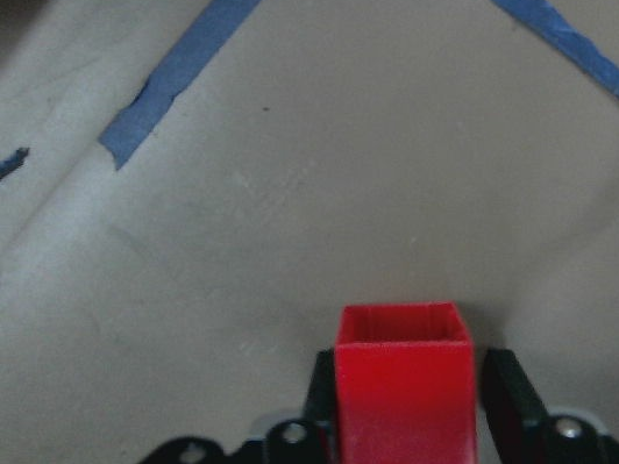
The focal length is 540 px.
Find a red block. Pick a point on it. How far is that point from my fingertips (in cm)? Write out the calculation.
Where the fingertips would meet: at (415, 385), depth ~ 16.0 cm
Red block: at (404, 356), depth ~ 12.2 cm
Ahead = object depth - fingertip depth = 12.2 - 16.0 = -3.8 cm
Right of the fingertips ~ -0.5 cm
Down from the fingertips ~ -2.1 cm
Total distance = sqrt(ahead**2 + right**2 + down**2) = sqrt((-3.8)**2 + (-0.5)**2 + (-2.1)**2) = 4.4 cm
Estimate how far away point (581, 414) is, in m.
0.153
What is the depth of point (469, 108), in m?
0.147
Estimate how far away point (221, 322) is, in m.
0.152
